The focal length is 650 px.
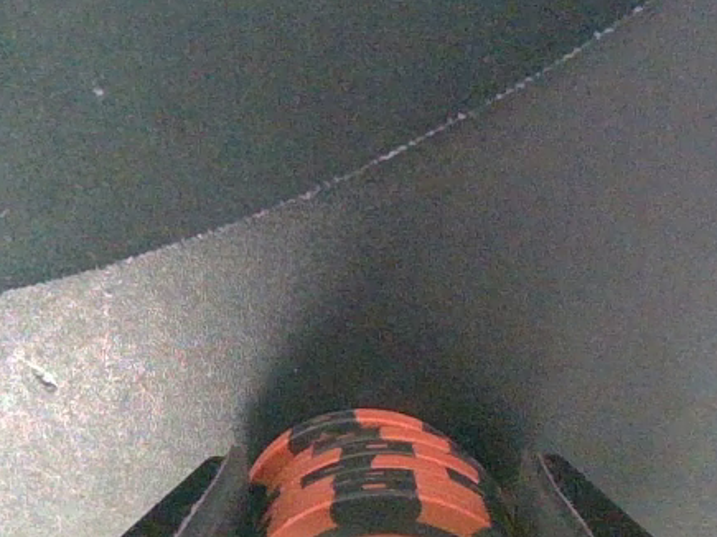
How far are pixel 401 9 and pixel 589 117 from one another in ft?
0.095

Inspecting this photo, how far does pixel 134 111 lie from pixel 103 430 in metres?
0.049

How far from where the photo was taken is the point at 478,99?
3.31 inches

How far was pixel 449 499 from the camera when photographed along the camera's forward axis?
0.247ft

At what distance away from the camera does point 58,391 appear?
0.098 meters

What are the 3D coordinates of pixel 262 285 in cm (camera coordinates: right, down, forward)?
(-1.4, 0.2, 9.3)

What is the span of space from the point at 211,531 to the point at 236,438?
30mm

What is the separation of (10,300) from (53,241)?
1.3cm

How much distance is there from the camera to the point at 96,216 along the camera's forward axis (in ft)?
0.292

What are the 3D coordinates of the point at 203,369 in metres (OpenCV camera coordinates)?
(-0.023, 0.015, 0.097)

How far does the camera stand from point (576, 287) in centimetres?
9.2

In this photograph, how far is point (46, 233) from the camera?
0.089 metres

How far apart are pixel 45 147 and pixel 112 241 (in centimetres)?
1.5

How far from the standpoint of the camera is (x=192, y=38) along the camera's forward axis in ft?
0.270

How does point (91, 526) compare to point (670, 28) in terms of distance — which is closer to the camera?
point (670, 28)

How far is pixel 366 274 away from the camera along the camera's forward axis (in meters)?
0.092

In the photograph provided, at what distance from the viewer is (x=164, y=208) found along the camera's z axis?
0.290ft

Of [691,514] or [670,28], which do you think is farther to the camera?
[691,514]

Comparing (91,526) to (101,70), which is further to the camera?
(91,526)

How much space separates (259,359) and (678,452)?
66mm

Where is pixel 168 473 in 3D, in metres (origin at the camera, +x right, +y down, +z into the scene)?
(-0.030, 0.032, 0.102)
